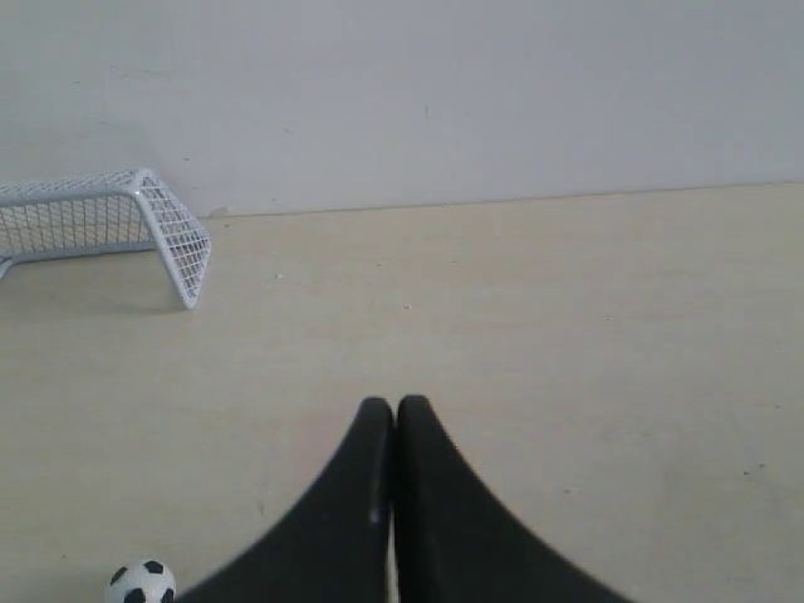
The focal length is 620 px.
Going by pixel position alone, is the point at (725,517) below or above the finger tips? below
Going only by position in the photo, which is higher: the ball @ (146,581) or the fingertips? the fingertips
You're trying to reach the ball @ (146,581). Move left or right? left
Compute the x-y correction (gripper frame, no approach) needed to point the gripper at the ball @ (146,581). left: 5.1 in and down: 7.5 in
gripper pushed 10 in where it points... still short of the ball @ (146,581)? nope
